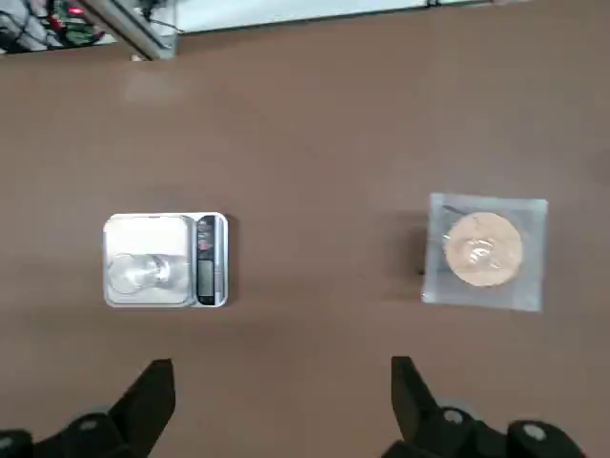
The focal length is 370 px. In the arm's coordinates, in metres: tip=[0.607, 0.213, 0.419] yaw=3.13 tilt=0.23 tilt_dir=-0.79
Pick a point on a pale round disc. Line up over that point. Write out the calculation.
Pale round disc: at (483, 247)
Spot straight below the gripper: (346, 277)
Error right in the picture ≈ 0.161 m
Error up in the picture ≈ 0.044 m
Picture right, in the arm's axes = (cos(yaw), sin(yaw)) = (cos(3.13), sin(3.13)) = (-1.000, 0.012)
Picture up, in the arm's axes = (-sin(yaw), cos(yaw)) = (-0.012, -1.000)
Move = error right × picture right + error up × picture up = 0.161 × (-1.000, 0.012) + 0.044 × (-0.012, -1.000) = (-0.162, -0.042) m
Target = tip + move = (0.607, 0.213) + (-0.162, -0.042) = (0.445, 0.171) m
Length of the move = √((-0.162)² + (-0.042)²) = 0.167 m
Lined up already (within 0.02 m)? 0.167 ≥ 0.02, so no
